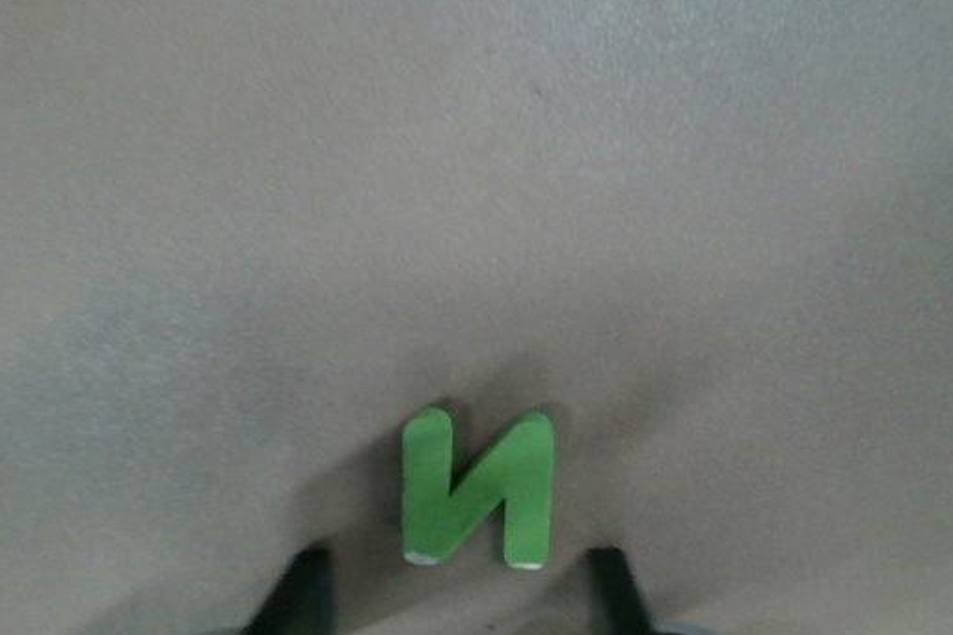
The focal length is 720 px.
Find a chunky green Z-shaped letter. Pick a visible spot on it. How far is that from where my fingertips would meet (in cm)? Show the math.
Where the fingertips would meet: pixel (459, 580), depth ~ 16.4 cm
Chunky green Z-shaped letter: pixel (512, 473), depth ~ 14.4 cm
Ahead = object depth - fingertip depth = 14.4 - 16.4 = -2.0 cm
Right of the fingertips ~ 1.2 cm
Down from the fingertips ~ -2.9 cm
Straight-line distance = sqrt(ahead**2 + right**2 + down**2) = sqrt((-2.0)**2 + 1.2**2 + (-2.9)**2) = 3.7 cm
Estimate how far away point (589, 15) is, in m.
0.135
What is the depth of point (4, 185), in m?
0.142
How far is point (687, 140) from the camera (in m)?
0.139
